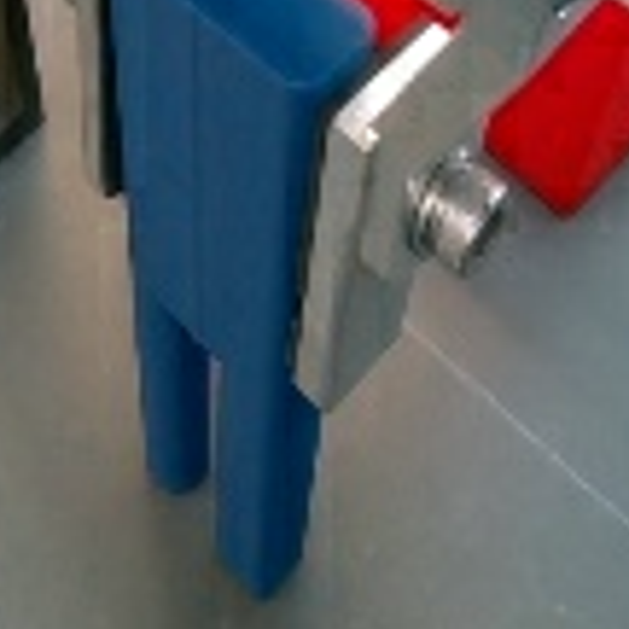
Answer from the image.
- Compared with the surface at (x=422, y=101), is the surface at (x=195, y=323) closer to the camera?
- No.
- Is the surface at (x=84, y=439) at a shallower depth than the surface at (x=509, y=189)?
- Yes.
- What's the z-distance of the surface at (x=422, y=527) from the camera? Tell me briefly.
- The surface at (x=422, y=527) is at a depth of 19.7 centimeters.
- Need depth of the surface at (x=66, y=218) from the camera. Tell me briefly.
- Relative to the camera, the surface at (x=66, y=218) sits at a depth of 23.0 centimeters.
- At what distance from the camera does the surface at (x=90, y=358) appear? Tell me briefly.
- The surface at (x=90, y=358) sits 21.0 centimeters from the camera.
